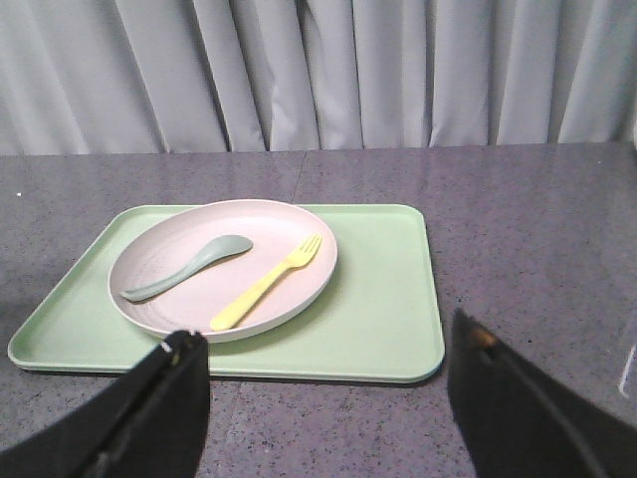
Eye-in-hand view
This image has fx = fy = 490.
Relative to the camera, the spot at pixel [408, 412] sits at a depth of 36.4 cm.
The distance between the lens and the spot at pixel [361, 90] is 74.0 cm.
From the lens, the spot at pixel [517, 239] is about 54.1 cm away.
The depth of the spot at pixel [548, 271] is 49.1 cm.
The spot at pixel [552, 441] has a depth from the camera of 6.9 cm.
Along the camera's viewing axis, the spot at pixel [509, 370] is 8.8 cm out.
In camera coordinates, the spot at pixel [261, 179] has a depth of 71.3 cm.
